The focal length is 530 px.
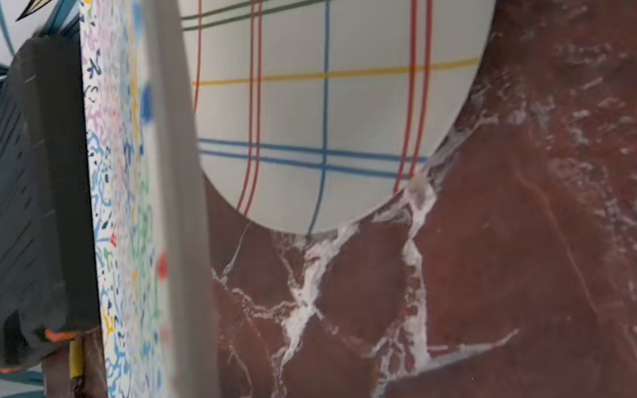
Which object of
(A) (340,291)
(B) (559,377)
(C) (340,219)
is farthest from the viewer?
(A) (340,291)

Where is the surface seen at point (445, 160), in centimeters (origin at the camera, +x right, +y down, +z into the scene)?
(5.4, -1.8, 25.9)

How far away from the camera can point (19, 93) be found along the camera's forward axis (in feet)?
1.580

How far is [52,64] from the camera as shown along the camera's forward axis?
0.487m

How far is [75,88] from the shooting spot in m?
0.496

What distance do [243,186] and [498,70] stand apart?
171mm

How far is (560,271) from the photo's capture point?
0.757 ft

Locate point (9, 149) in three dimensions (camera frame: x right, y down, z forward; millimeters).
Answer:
(-336, -49, 524)

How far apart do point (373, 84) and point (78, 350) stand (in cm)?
48.3

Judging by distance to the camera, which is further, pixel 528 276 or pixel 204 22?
pixel 204 22

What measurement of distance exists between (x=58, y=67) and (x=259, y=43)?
0.275 m

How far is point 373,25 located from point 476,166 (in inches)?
3.16

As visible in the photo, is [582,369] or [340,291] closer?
[582,369]

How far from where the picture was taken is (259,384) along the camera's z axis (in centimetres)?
36.4

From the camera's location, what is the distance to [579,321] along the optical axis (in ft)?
0.748

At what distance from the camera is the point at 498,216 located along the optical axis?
0.244 metres

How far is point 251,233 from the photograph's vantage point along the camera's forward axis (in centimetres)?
36.0

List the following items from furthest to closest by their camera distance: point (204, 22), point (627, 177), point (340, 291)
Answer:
point (204, 22) > point (340, 291) > point (627, 177)

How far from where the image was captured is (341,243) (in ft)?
1.002

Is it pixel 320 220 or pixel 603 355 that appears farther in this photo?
pixel 320 220

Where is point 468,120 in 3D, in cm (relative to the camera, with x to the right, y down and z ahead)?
(6.2, -3.3, 24.8)

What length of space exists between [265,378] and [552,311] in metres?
0.189

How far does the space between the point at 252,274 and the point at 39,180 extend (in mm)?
237
